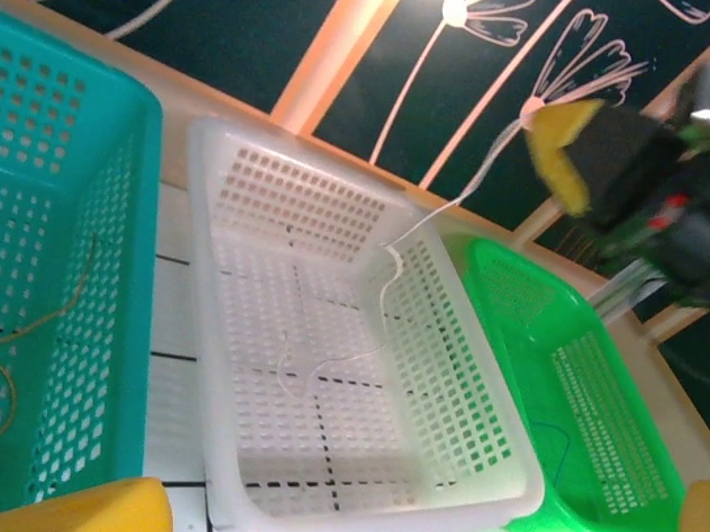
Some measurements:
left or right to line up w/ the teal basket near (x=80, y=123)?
left
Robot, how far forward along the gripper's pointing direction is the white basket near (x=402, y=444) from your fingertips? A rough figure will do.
12 inches
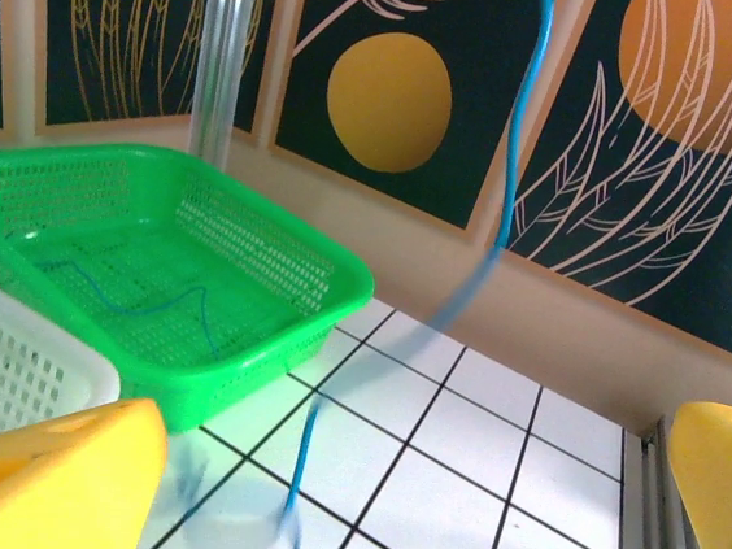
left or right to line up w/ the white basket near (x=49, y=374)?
left
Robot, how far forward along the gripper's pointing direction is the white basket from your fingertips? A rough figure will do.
7 inches
